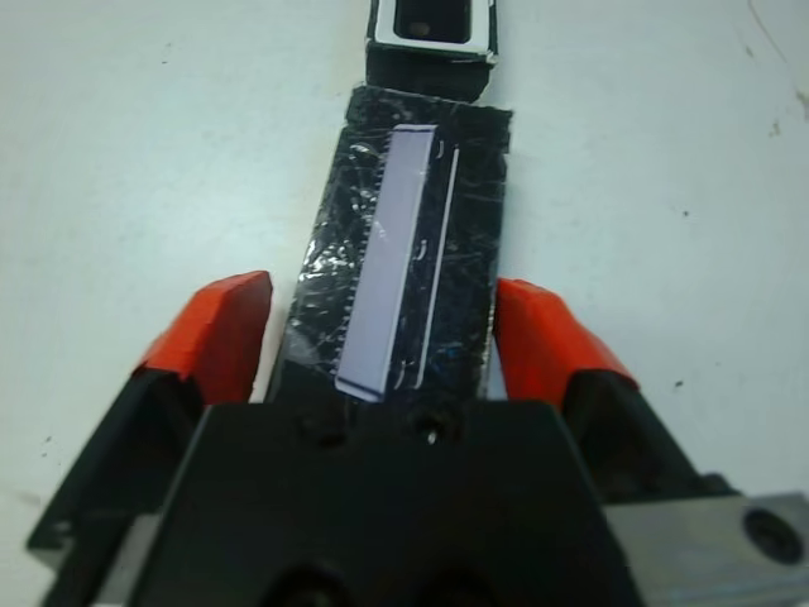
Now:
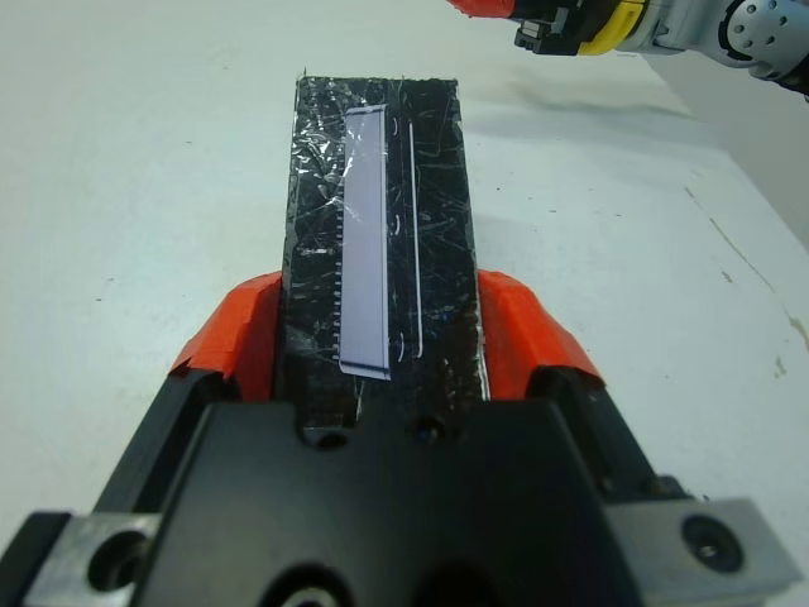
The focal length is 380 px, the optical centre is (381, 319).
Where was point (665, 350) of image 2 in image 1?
[677, 113]
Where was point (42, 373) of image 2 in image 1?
[124, 123]
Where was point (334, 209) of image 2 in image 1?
moved
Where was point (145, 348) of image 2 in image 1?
[207, 102]
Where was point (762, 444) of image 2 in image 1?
[743, 190]
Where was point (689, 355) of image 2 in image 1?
[697, 119]
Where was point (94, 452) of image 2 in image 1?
[188, 180]
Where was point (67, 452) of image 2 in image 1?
[166, 180]
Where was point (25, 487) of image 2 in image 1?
[141, 205]
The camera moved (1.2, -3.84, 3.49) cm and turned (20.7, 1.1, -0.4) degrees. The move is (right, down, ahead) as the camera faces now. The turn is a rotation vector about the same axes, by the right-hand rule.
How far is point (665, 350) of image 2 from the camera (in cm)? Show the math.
Same point in image 1: (677, 113)
Lens distortion: small
Corrected for the turn = (677, 113) rotated by (-20.7, -1.1, 0.4) degrees = (634, 270)
Parallax in y = 270 - 350 = -80 px
Pixels from centre = 270 - 319 = -49 px
Depth = (focal length * move down - pixels from centre * move ahead) / parallax = (380 * (-3.84) - (-49) * 3.49) / (-80) = (-1459.2 - (-171.01)) / (-80) = -1288.19 / (-80) = 16.1 cm
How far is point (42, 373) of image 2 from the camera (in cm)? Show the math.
Same point in image 1: (124, 123)
Lens distortion: small
Corrected for the turn = (124, 123) rotated by (-20.7, -1.1, 0.4) degrees = (142, 272)
Parallax in y = 272 - 373 = -101 px
Pixels from centre = 272 - 319 = -47 px
Depth = (focal length * move down - pixels from centre * move ahead) / parallax = (380 * (-3.84) - (-47) * 3.49) / (-101) = (-1459.2 - (-164.03)) / (-101) = -1295.17 / (-101) = 12.8 cm
